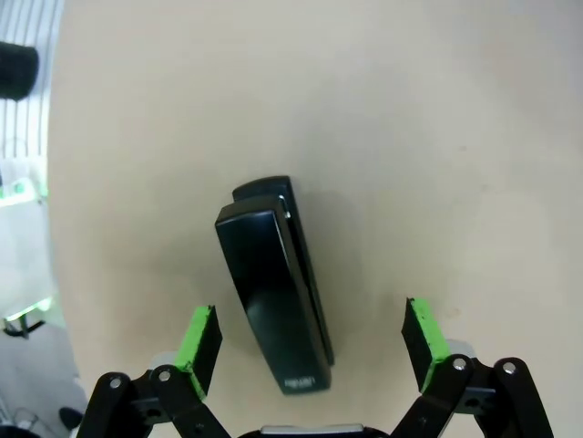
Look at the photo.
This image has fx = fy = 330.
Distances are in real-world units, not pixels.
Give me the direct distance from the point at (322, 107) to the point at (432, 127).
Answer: 61 millimeters.
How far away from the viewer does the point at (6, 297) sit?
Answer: 260 millimeters.
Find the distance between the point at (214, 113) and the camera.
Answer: 175 millimeters.
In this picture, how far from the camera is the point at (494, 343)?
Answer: 186 millimeters.
